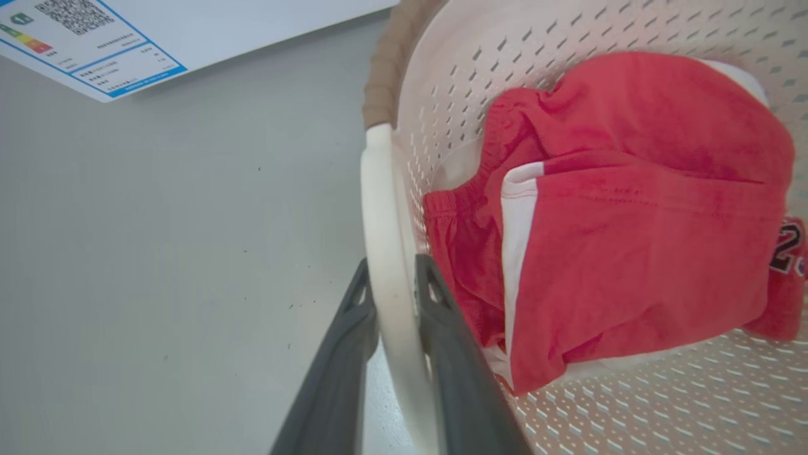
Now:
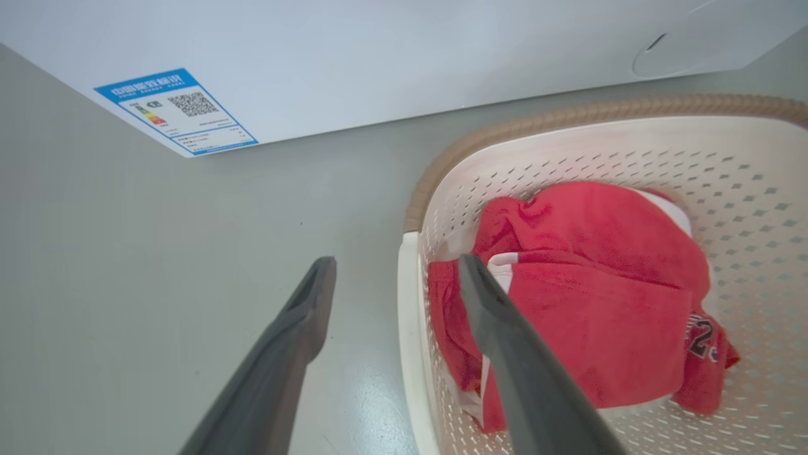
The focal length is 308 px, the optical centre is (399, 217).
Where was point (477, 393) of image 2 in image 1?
[501, 348]
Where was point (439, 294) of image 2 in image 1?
[440, 233]
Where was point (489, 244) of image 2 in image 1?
[501, 158]
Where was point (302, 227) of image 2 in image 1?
[261, 175]
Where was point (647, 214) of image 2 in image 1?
[714, 90]
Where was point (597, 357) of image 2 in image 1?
[661, 289]
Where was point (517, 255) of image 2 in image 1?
[543, 165]
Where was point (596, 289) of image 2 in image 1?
[658, 196]
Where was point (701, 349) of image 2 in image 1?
[783, 261]
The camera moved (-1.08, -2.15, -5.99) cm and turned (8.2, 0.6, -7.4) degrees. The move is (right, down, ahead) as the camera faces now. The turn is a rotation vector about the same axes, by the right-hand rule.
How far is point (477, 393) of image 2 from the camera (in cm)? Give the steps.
Match in image 1: (501, 348)
Lens distortion: small
With the camera's turn undone = (501, 348) rotated by (-8.2, -0.6, 7.4) degrees = (483, 416)
Parallax in y = 416 − 393 = 23 px
Pixels from centre = 416 − 217 = 199 px
Depth = (focal length × move down − pixels from centre × move ahead) ÷ parallax = (308 × (-2.15) − 199 × (-5.99)) ÷ 23 = (-662.2 − (-1192.01)) ÷ 23 = 529.81 ÷ 23 = 23.0 cm
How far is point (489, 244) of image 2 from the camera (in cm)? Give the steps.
Match in image 1: (501, 158)
Lens distortion: small
With the camera's turn undone = (501, 158) rotated by (-8.2, -0.6, 7.4) degrees = (500, 216)
Parallax in y = 216 − 244 = -28 px
Pixels from centre = 216 − 217 = -1 px
Depth = (focal length × move down − pixels from centre × move ahead) ÷ parallax = (308 × (-2.15) − (-1) × (-5.99)) ÷ (-28) = (-662.2 − 5.99) ÷ (-28) = -668.19 ÷ (-28) = 23.9 cm
